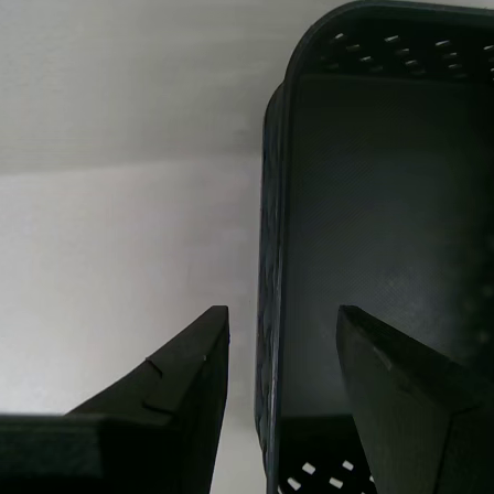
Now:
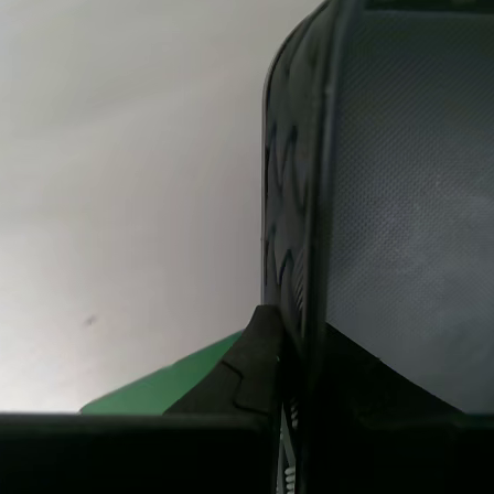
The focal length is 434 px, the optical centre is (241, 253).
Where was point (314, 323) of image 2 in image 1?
on the gripper
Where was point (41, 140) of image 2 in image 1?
out of view
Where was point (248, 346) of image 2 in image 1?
on the gripper
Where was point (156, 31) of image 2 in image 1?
out of view
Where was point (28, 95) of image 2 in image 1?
out of view
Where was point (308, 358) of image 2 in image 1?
on the gripper
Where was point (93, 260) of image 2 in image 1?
out of view
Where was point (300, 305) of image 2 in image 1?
on the gripper
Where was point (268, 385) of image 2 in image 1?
on the gripper
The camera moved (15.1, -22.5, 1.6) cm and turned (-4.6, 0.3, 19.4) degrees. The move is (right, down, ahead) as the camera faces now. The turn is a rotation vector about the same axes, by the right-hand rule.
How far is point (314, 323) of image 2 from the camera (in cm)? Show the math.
Same point in image 1: it moves with the camera, so can't triangulate
Depth by eye ≈ 7.9 cm
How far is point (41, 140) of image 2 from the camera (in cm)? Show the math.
Same point in image 1: out of view, so can't triangulate
Depth by eye ≈ 14.6 cm
